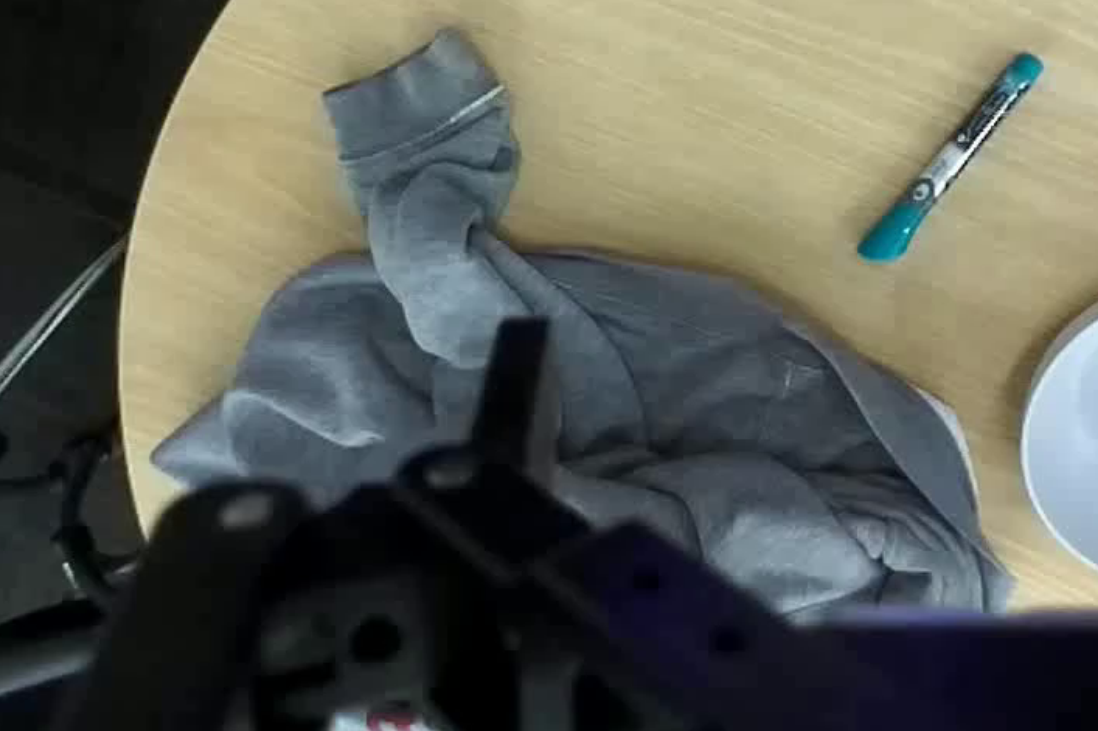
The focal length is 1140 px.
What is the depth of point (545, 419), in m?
0.134
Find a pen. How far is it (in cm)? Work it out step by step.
Pixel: (886, 241)
Edges: (871, 260), (1040, 59)
Span in the image = sqrt((1040 - 871)^2 + (260 - 59)^2) = 263 px
Real span: about 13.3 cm
Depth = focal length * real span / span in the image = 1140 * 13.3 / 263 = 57.7 cm
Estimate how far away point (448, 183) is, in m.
0.608
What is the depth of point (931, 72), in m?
0.597
